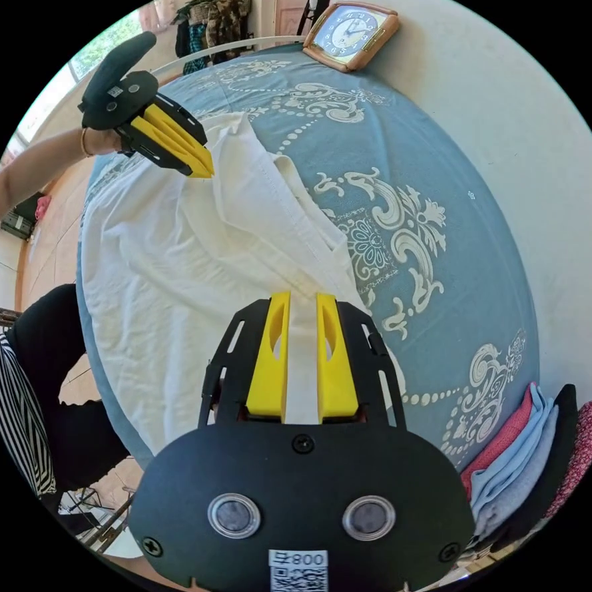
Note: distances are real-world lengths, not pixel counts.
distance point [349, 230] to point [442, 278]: 188mm.
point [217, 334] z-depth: 228mm.
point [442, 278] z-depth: 267mm.
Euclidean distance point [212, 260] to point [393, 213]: 302mm.
